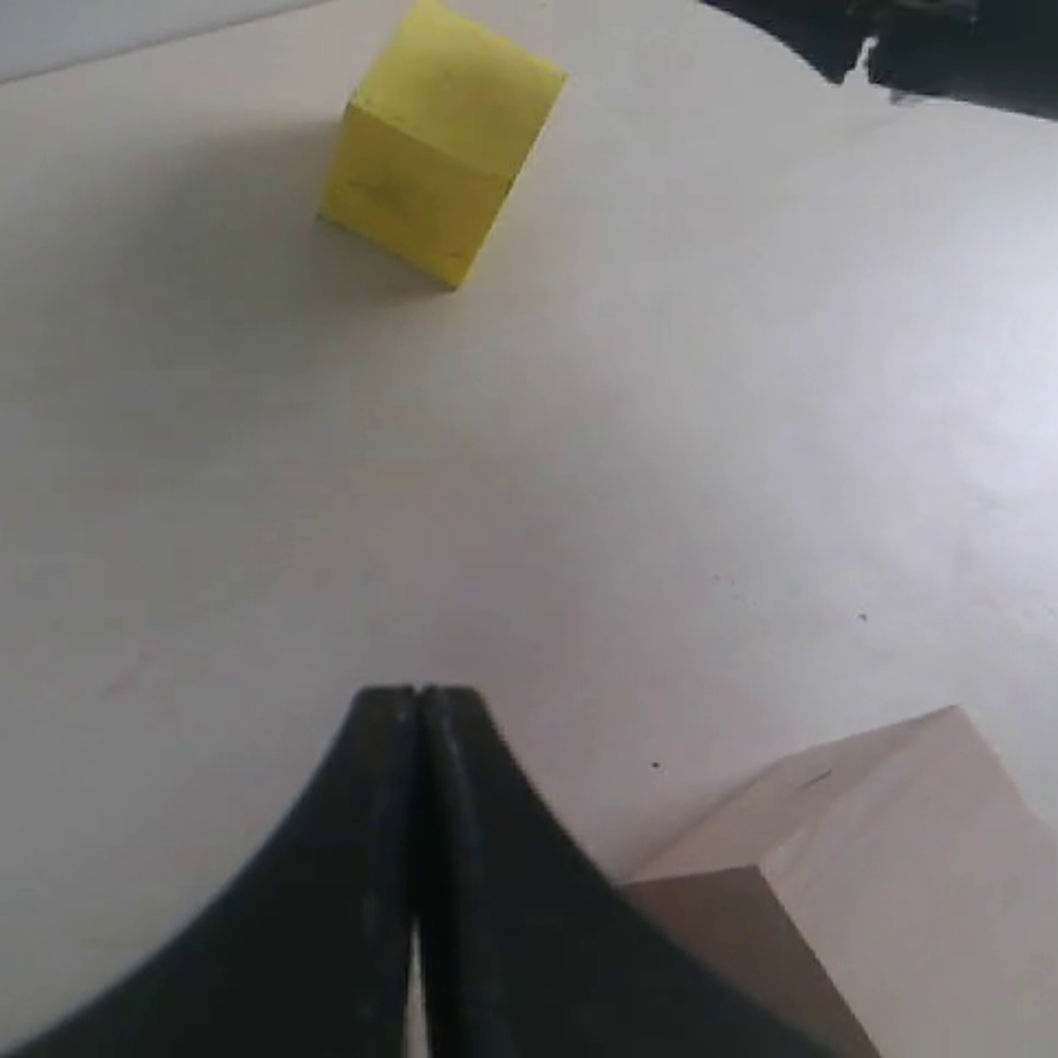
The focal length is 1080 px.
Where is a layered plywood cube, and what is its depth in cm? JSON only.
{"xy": [878, 891], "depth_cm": 26.7}
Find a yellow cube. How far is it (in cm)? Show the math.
Pixel: (448, 111)
Opposite edges: (353, 96), (514, 178)
Size in pixels = √((514 − 353)² + (178 − 96)²) = 181 px
Real size ≈ 5.7 cm
Distance from the camera = focal length × real size ÷ size in pixels = 1080 × 5.7 ÷ 181 = 34.0 cm
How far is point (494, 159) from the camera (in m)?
0.347
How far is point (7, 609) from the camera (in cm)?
31.8
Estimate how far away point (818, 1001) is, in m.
0.268
